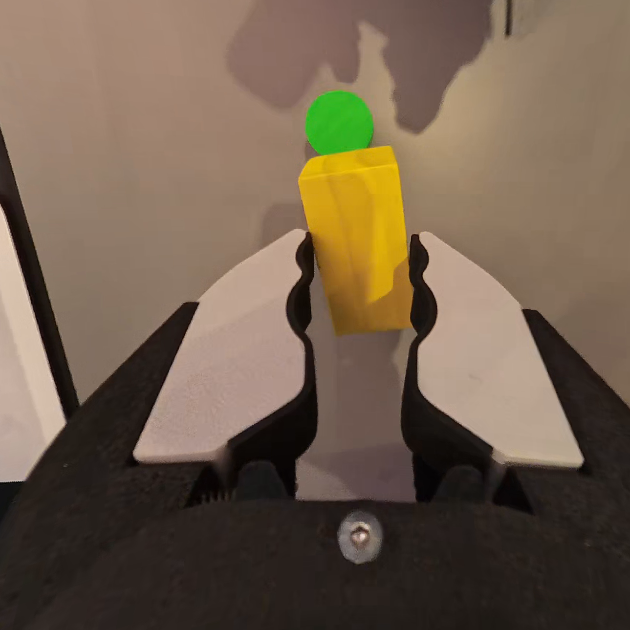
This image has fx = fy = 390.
[request] How far off is the green cylinder near (339, 122) from whoever took this picture? Use a full sentence.
[reply] The distance between the lens and the green cylinder near (339, 122) is 168 mm.
[request] What's the length of the vector from the yellow block near (353, 197) to the green cylinder near (339, 122)? Use a full sentence.
[reply] From the yellow block near (353, 197) to the green cylinder near (339, 122) it is 73 mm.
[request] Distance from camera to the yellow block near (353, 197): does it exceed 280 mm? Reply YES or NO.
[reply] NO
[request] How far is the surface at (135, 292) from me, looking through this camera? Use a full sentence.
[reply] From the lens, the surface at (135, 292) is about 282 mm away.
[request] Out of the surface at (282, 388) and the surface at (50, 31), which is closer in? Use a full sentence.
[reply] Between the surface at (282, 388) and the surface at (50, 31), the one that comes first in depth is the surface at (282, 388).
[request] Check which of the surface at (157, 30) and the surface at (612, 365) is farther from the camera. Use a full sentence.
[reply] Looking at the surface at (157, 30) and the surface at (612, 365), the one further back is the surface at (612, 365).
[request] Please report the distance between the lens and the surface at (124, 41). Use a full sentence.
[reply] From the lens, the surface at (124, 41) is about 223 mm away.
[request] What's the z-distance of the surface at (104, 18) from the camera? Use a full sentence.
[reply] The distance from the camera to the surface at (104, 18) is 220 mm.
